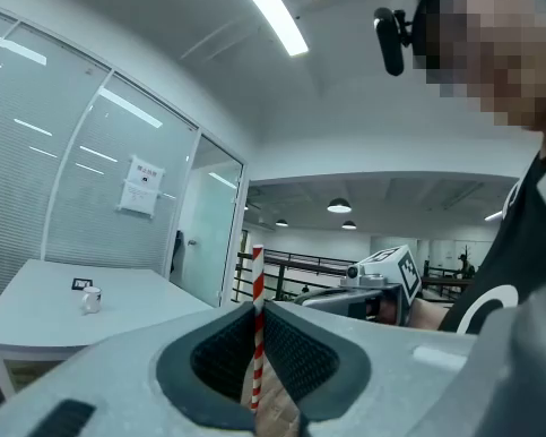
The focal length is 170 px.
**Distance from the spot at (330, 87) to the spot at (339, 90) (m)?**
The distance is about 0.17 metres.

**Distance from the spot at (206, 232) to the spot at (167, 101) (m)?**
The distance is about 1.84 metres.

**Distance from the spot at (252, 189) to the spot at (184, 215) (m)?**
The distance is about 3.53 metres.

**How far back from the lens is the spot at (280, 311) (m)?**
Looks like 0.09 metres.

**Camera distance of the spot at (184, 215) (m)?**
The camera is 2.32 metres from the spot at (184, 215).

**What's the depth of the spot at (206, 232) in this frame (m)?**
Estimated at 2.51 metres.

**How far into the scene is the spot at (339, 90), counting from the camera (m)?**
Somewhere near 2.27 metres.

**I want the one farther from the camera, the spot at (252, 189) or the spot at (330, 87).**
Probably the spot at (252, 189).

